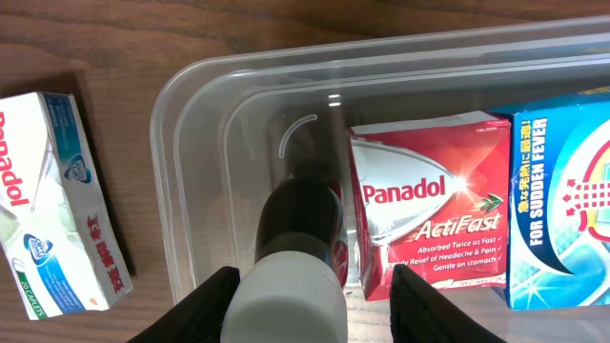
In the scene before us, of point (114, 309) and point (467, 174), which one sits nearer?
point (467, 174)

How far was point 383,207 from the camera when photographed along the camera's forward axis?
139mm

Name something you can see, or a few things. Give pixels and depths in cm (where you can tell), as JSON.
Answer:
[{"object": "dark bottle", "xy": [297, 214]}, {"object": "red Panadol ActiFast box", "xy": [430, 199], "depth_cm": 13.8}, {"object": "blue fever-patch box", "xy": [562, 191], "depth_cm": 14.3}]

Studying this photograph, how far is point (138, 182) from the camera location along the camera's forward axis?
186 millimetres

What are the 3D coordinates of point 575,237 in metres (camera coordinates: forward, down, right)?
(0.146, 0.031, 0.127)

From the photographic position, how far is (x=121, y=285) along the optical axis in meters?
0.183

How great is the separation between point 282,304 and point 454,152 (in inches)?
4.05

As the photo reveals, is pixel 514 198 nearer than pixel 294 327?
No

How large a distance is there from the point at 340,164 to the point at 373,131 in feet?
0.129

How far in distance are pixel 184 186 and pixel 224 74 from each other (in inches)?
2.72

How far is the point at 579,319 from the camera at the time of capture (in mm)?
189

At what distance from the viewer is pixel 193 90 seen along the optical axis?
174 mm

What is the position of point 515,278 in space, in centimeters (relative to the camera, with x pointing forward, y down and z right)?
(15.0, 5.2, 10.1)

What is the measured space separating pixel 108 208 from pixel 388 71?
0.184 m

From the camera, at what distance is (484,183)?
136 millimetres

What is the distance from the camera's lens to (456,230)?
14.1cm

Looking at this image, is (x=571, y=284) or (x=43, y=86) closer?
(x=571, y=284)

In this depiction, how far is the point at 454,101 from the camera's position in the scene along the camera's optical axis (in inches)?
6.56
